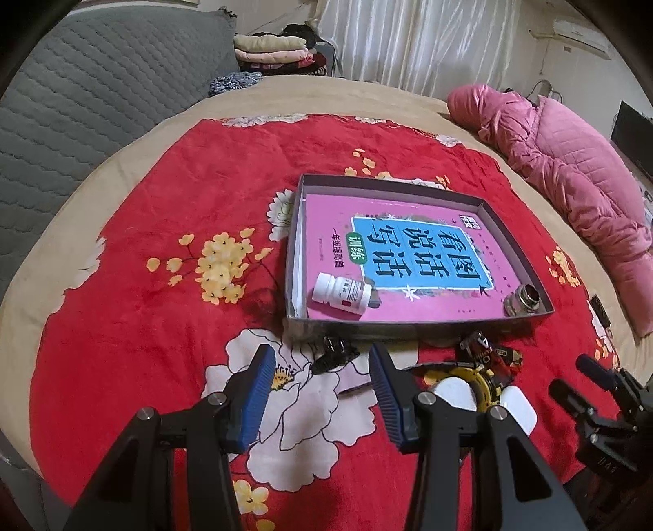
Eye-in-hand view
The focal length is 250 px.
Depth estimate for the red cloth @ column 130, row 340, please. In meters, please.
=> 0.171 m
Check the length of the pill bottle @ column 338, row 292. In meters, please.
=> 0.046 m
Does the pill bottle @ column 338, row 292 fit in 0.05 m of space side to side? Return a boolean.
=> True
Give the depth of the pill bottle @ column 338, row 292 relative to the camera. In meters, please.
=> 0.204 m
